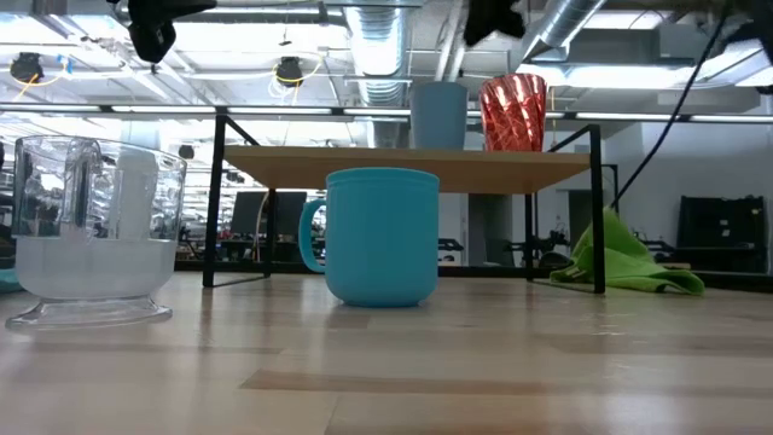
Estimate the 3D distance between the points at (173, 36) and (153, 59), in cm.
5.2
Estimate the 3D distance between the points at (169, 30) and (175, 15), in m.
0.08
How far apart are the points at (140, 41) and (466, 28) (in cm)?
41.0
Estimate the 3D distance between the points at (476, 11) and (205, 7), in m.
0.34
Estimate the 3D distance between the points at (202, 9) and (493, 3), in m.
0.36
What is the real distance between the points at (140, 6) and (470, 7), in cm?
40.4
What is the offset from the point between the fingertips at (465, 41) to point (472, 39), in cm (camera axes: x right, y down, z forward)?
1.1, -0.5, 0.3
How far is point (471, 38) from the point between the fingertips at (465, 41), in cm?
1.3
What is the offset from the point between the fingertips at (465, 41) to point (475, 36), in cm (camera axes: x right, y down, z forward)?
1.4, -0.8, 0.2
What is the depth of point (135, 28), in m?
0.45
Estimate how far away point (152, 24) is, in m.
0.43
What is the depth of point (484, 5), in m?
0.54
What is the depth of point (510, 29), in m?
0.63
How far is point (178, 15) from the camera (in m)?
0.43
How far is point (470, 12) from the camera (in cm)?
54.5
